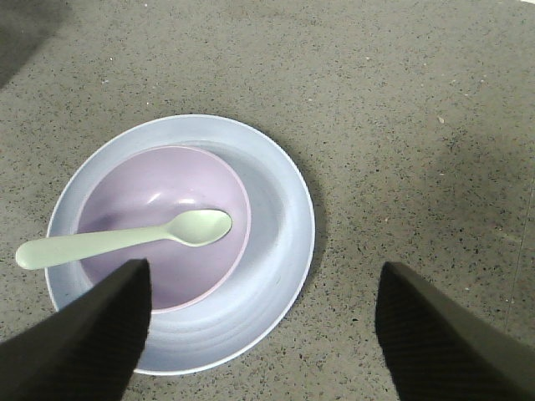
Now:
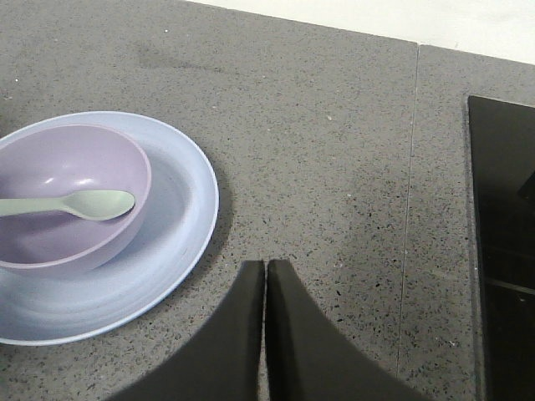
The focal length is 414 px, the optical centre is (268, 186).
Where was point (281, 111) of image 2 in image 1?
[384, 108]
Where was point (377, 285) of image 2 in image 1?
hidden
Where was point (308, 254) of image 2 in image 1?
hidden
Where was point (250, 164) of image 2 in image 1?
[346, 177]
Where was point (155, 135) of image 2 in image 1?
[249, 143]
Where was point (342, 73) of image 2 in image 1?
[461, 56]
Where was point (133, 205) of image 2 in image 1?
[230, 227]
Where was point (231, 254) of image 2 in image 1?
[324, 284]
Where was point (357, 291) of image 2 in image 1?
hidden
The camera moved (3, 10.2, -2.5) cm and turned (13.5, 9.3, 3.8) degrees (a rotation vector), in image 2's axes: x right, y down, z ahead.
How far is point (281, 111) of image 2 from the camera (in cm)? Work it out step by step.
Match in image 1: (384, 108)
Lens distortion: small
Corrected for the turn = (384, 108) rotated by (-13.5, -9.3, -3.8) degrees = (311, 202)
Shift in y = 202 - 111 = 91 px
Pixels from centre = 202 - 186 = 16 px
Depth = (focal length × move down - pixels from centre × move ahead) / shift = (414 × 10.2 - 16 × (-2.5)) / 91 = (4222.8 - (-40)) / 91 = 4262.8 / 91 = 46.8 cm
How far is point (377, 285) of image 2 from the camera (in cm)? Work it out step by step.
Match in image 1: hidden, so can't triangulate
Estimated depth ≈ 33.5 cm
